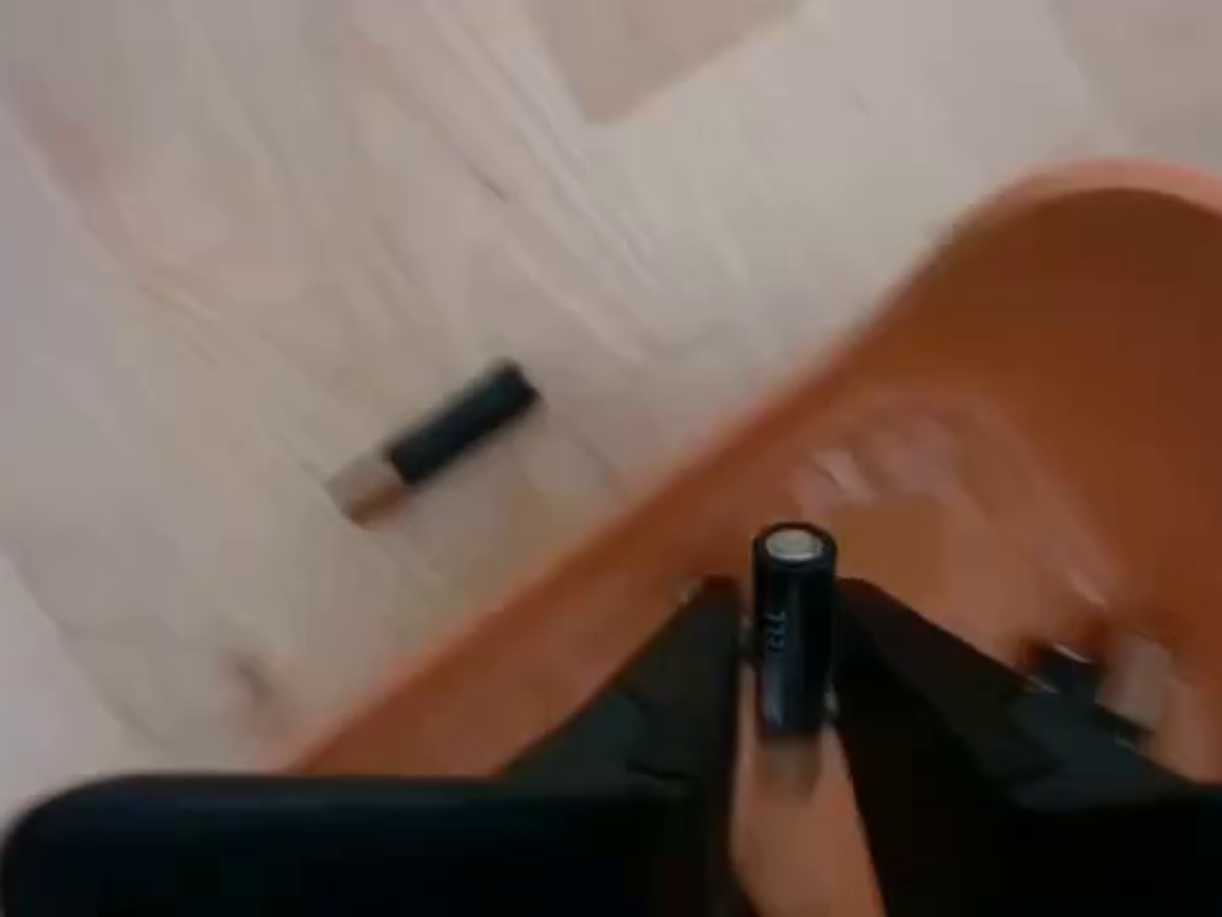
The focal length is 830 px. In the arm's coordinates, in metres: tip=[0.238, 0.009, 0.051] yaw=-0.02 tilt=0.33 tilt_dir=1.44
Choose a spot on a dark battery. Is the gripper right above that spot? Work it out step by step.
Dark battery: pixel (790, 625)
Where the gripper would land: (793, 604)
Gap right in the image ≈ -0.003 m
Gap up in the image ≈ 0.001 m
Image right, in the arm's axes = (cos(yaw), sin(yaw)) = (cos(-0.02), sin(-0.02)) = (1.000, -0.020)
Image up, in the arm's axes = (-sin(yaw), cos(yaw)) = (0.020, 1.000)
Move = gap right × image right + gap up × image up = -0.003 × (1.000, -0.020) + 0.001 × (0.020, 1.000) = (-0.003, 0.001) m
New position = tip + move = (0.238, 0.009) + (-0.003, 0.001) = (0.235, 0.010) m
Length of the move = √((-0.003)² + 0.001²) = 0.003 m
Lined up (within 0.02 m)? 0.003 < 0.02, so yes
